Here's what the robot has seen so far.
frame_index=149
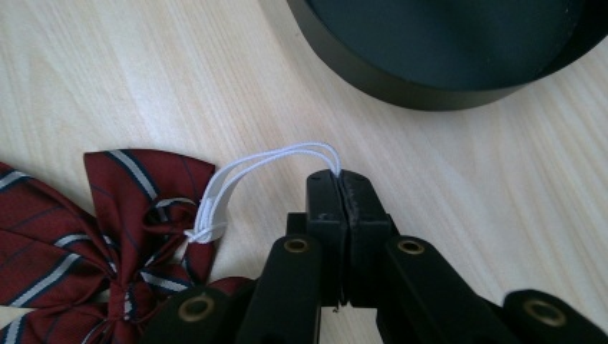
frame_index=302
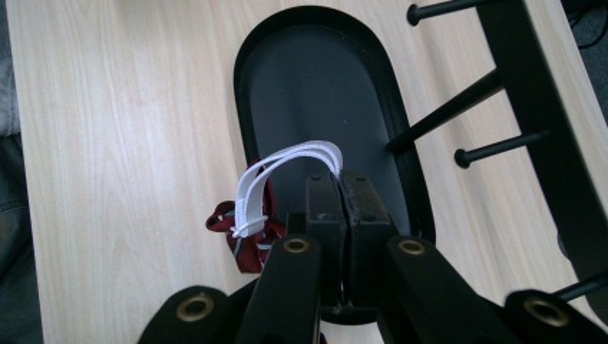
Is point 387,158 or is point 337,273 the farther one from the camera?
point 387,158
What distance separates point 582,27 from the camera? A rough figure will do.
122 centimetres
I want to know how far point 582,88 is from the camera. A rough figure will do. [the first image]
15 centimetres
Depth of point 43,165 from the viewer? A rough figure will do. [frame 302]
28 centimetres
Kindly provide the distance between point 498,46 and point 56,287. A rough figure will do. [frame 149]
24 centimetres
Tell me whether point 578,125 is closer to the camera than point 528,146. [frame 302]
no
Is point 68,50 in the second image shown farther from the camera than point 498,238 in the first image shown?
yes
